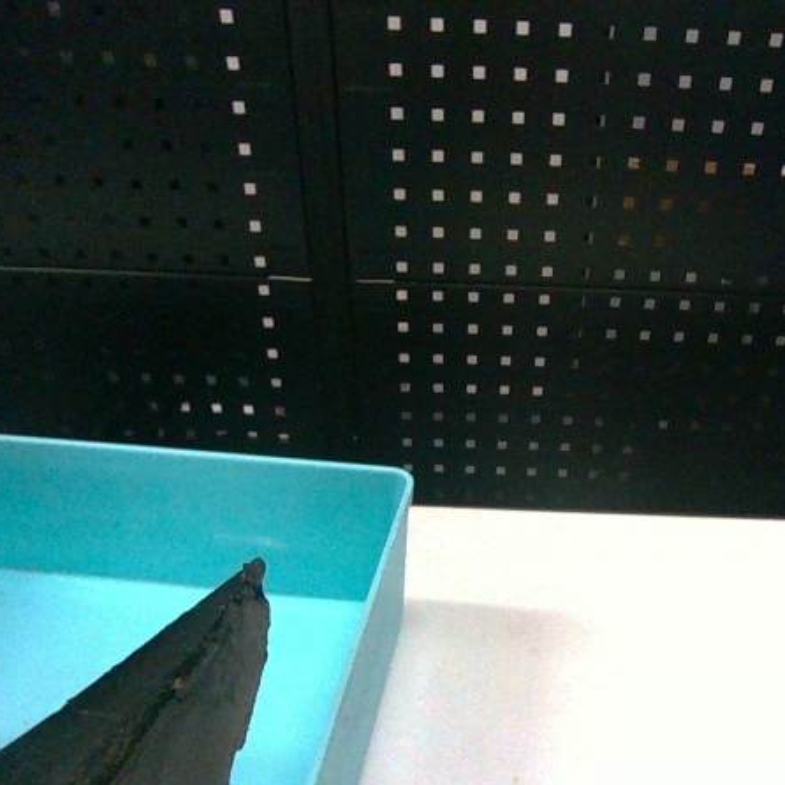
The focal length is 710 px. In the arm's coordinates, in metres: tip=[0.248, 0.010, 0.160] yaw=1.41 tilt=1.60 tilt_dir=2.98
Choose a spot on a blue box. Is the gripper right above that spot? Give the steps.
Blue box: pixel (34, 623)
Where the gripper would land: below the image
Error right in the image ~ -0.287 m
Error up in the image ~ 0.236 m
Image right, in the arm's axes = (cos(yaw), sin(yaw)) = (cos(1.41), sin(1.41)) = (0.160, 0.987)
Image up, in the arm's axes = (-sin(yaw), cos(yaw)) = (-0.987, 0.160)
Move = error right * image right + error up * image up = -0.287 * (0.160, 0.987) + 0.236 * (-0.987, 0.160) = (-0.279, -0.246) m
New position = tip + move = (0.248, 0.010) + (-0.279, -0.246) = (-0.031, -0.236) m
Length of the move = sqrt((-0.279)**2 + (-0.246)**2) = 0.372 m
Lined up (within 0.02 m)? 0.372 >= 0.02, so no
